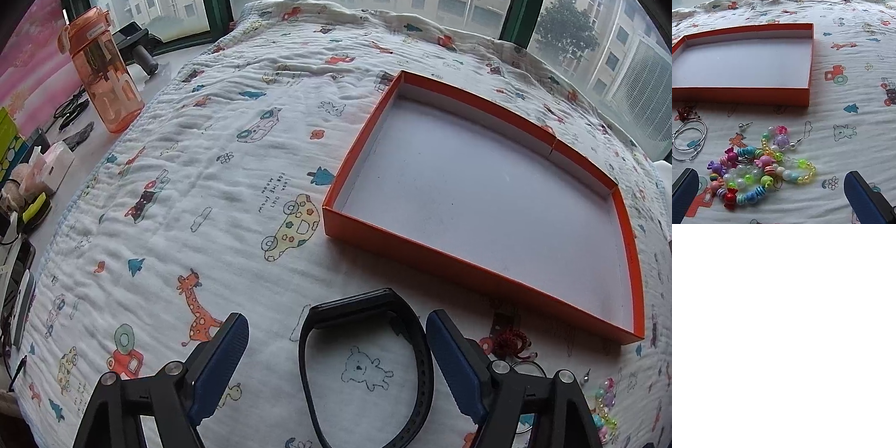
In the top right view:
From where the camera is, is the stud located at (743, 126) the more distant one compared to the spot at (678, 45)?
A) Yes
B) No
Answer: B
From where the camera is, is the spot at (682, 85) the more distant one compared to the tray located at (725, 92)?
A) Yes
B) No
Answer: A
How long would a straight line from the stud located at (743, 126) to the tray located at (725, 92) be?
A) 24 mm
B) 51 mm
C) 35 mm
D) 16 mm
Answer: B
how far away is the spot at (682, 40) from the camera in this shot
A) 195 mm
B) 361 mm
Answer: B
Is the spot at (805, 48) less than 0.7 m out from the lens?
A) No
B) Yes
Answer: B
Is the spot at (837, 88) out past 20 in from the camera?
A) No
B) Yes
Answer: A
